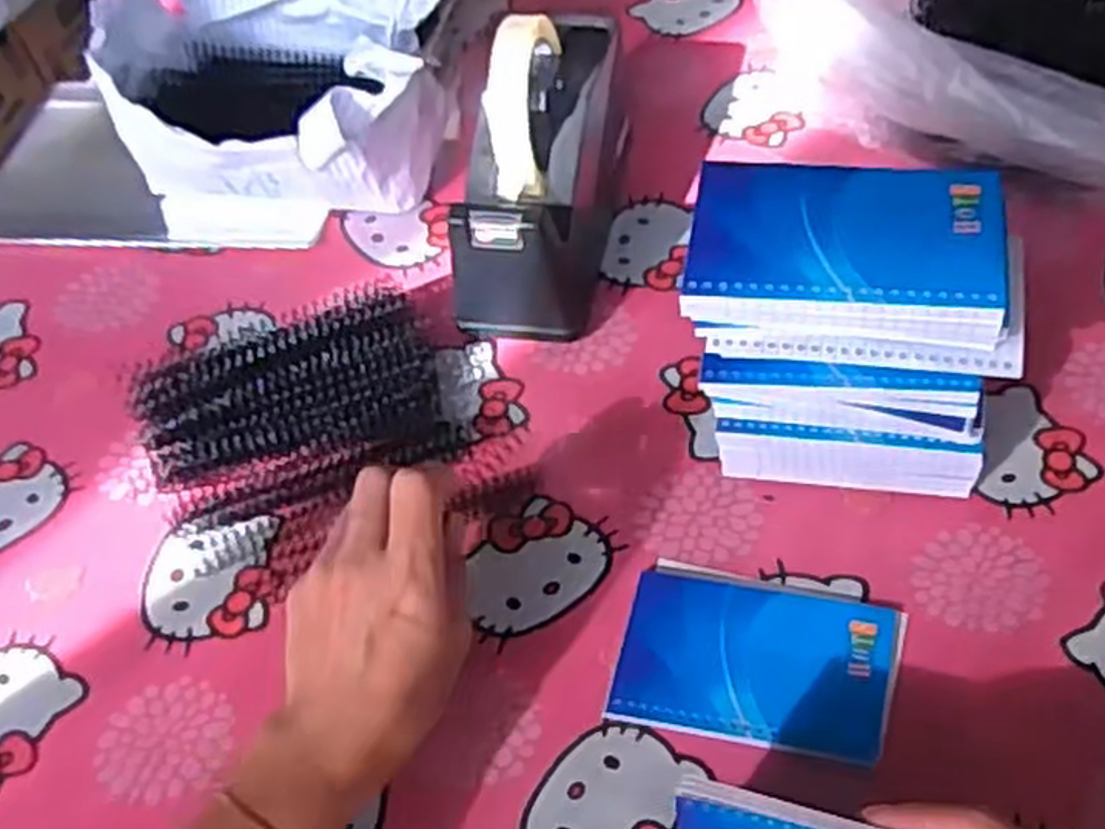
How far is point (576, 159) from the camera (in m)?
0.599
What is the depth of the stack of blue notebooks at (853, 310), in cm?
50.8
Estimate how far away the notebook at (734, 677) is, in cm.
51.2
